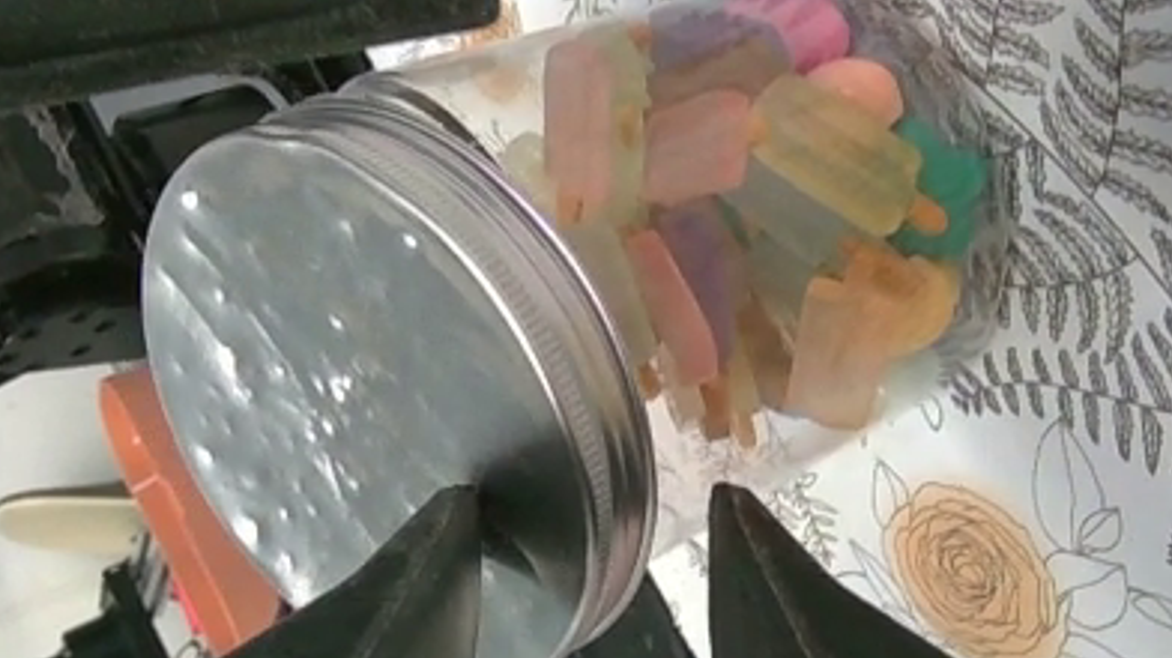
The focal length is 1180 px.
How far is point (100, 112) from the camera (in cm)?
36.9
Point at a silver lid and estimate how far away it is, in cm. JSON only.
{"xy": [375, 333], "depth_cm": 15.0}
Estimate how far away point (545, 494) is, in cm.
14.1
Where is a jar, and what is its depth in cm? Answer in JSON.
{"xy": [593, 273], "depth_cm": 14.6}
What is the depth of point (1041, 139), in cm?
18.3
